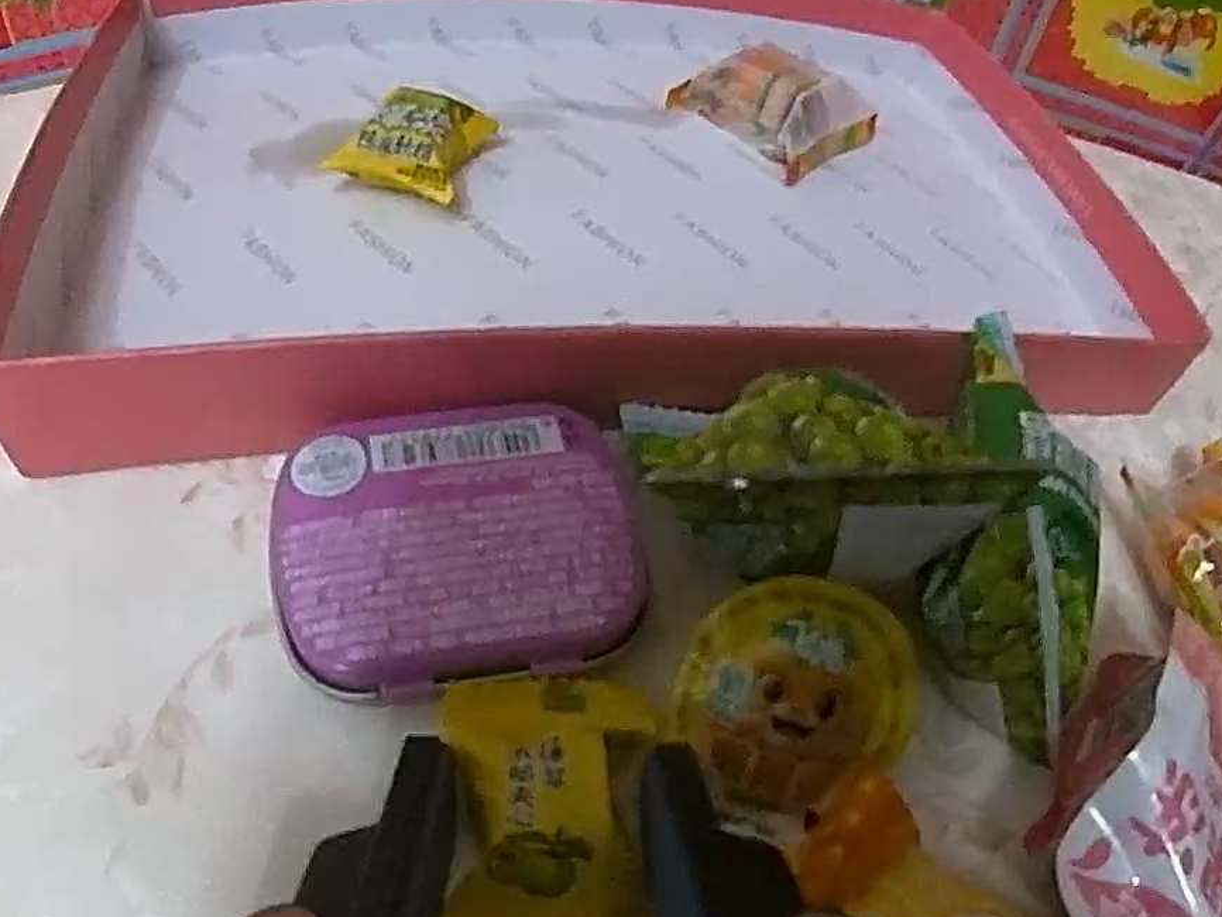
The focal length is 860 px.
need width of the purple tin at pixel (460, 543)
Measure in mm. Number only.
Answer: 58
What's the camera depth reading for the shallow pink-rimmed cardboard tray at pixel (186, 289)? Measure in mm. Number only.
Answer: 175
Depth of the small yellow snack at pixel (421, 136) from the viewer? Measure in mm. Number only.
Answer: 184
